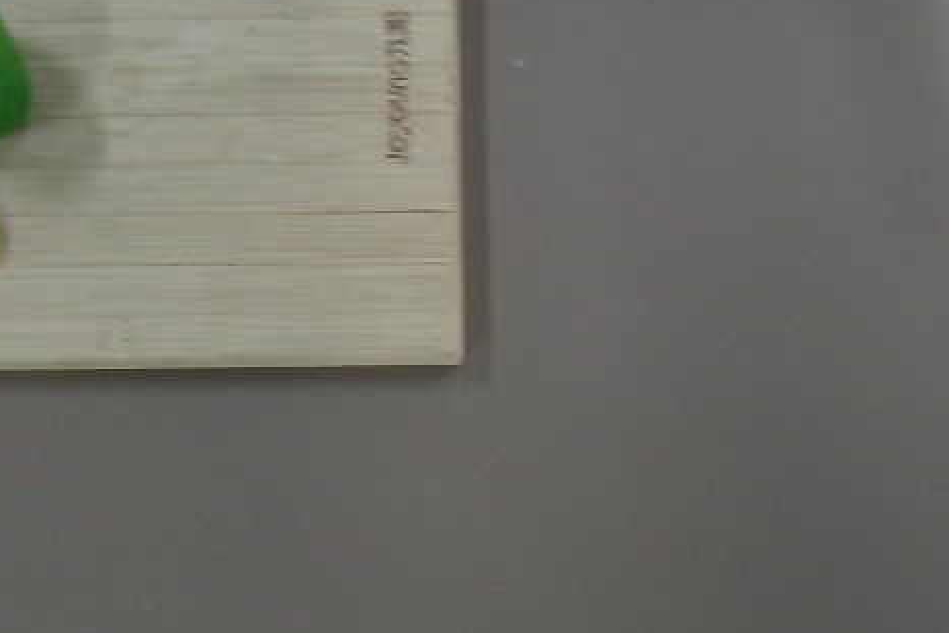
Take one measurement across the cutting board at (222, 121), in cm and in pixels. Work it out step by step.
Actual size ≈ 18.9 cm
Opposite edges: (27, 121), (460, 121)
Apparent size = 460 - 27 = 433 px
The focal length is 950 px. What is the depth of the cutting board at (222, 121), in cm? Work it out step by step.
Distance = focal length × actual size / apparent size = 950 × 18.9 / 433 = 41.5 cm
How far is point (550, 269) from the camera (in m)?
0.420
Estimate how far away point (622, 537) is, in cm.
40.2
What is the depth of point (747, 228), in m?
0.421
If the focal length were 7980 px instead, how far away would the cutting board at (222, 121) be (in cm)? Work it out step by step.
Distance = focal length × actual size / apparent size = 7980 × 18.9 / 433 = 348.3 cm
